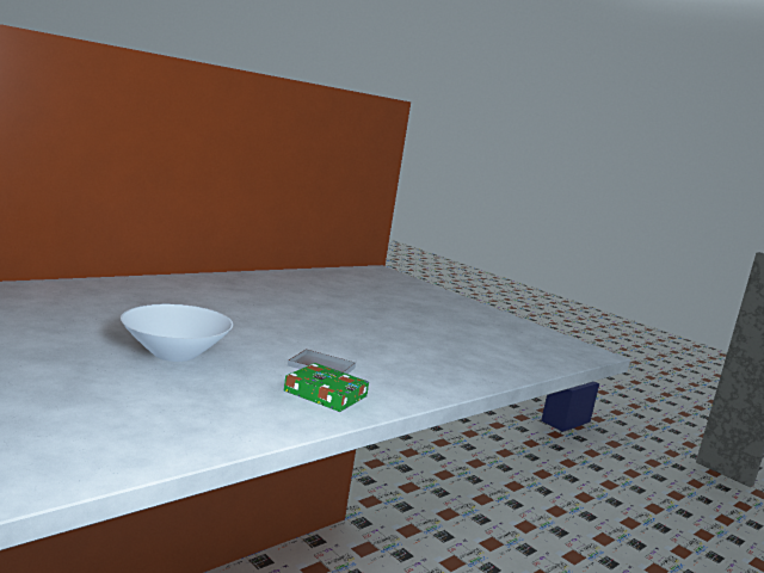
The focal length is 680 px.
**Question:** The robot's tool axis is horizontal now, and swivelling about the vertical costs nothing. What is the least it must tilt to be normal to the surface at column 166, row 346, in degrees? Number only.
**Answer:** 42

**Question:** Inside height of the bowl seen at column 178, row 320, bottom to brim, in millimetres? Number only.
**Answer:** 52

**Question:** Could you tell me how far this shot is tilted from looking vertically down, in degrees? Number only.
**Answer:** 76

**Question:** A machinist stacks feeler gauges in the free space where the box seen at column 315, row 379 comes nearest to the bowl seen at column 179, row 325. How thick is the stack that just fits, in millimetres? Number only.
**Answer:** 121

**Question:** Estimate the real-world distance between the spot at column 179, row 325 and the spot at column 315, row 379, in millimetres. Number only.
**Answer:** 276

